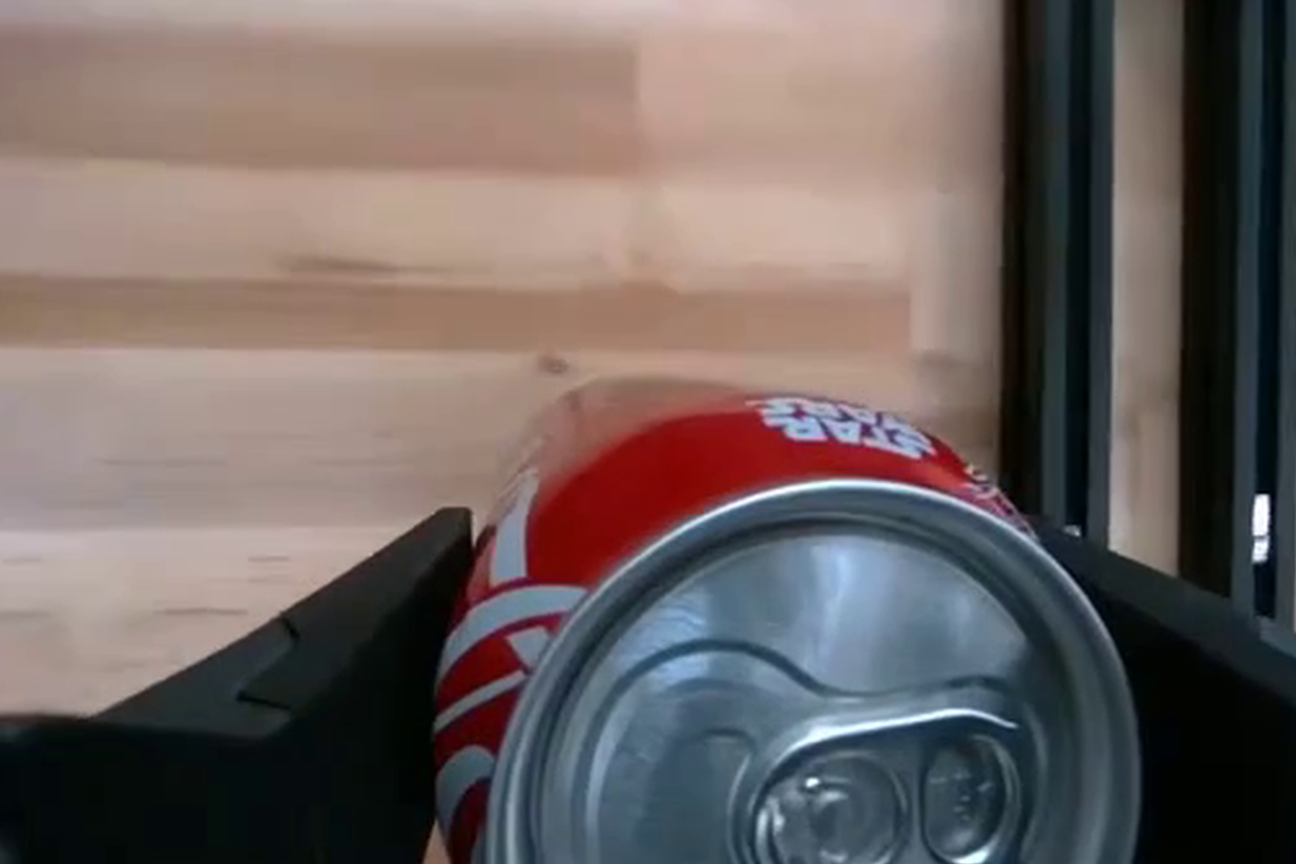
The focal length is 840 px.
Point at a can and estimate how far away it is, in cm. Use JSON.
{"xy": [779, 668], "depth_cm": 7.2}
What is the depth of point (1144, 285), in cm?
23.6
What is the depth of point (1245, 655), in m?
0.068
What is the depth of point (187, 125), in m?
0.206
